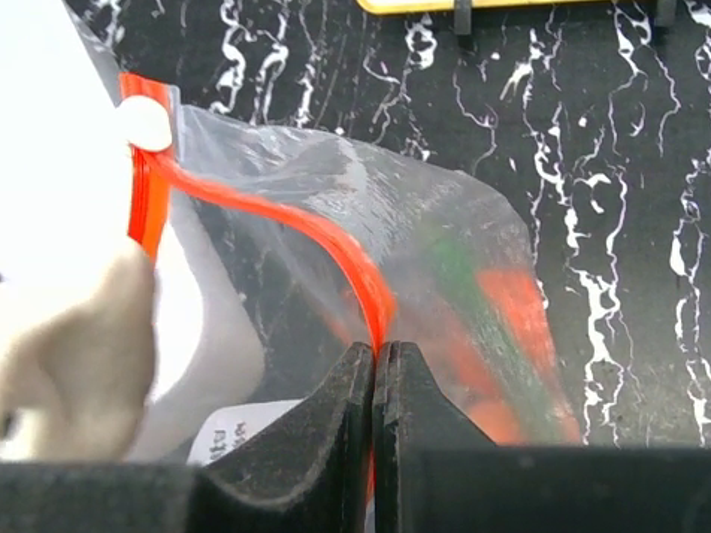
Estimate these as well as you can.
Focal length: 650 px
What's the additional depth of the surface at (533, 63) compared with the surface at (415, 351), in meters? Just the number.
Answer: 0.349
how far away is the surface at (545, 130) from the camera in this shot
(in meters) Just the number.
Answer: 0.467
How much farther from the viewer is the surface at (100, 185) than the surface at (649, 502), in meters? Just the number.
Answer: 0.543
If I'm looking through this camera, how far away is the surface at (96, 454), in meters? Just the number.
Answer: 0.149
